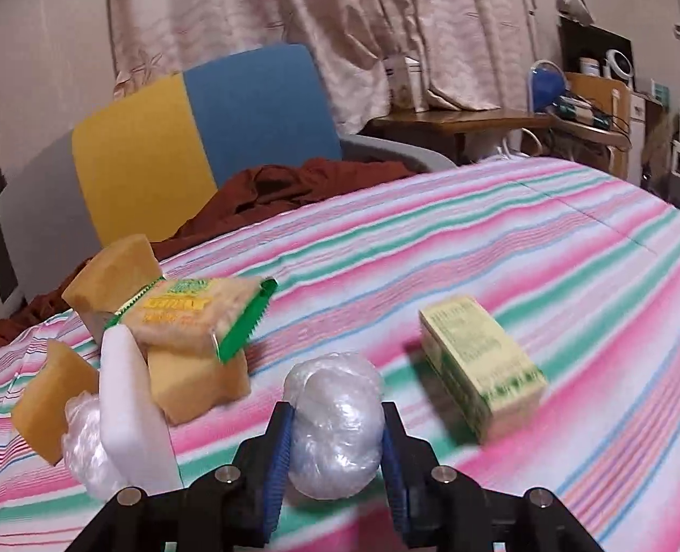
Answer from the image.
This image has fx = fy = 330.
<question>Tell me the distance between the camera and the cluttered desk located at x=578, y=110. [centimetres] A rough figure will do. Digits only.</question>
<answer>109</answer>
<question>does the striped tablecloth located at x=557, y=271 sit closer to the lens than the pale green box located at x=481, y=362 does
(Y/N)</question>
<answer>N</answer>
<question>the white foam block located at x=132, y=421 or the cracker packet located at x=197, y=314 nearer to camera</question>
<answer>white foam block</answer>
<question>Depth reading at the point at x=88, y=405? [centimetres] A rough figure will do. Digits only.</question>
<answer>14</answer>
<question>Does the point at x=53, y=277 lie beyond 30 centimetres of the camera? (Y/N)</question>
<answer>Y</answer>
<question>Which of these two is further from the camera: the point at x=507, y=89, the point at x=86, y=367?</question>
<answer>point at x=507, y=89</answer>
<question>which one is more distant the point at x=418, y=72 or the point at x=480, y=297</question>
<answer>point at x=418, y=72</answer>
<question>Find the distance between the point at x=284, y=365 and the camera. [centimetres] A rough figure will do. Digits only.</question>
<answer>19</answer>
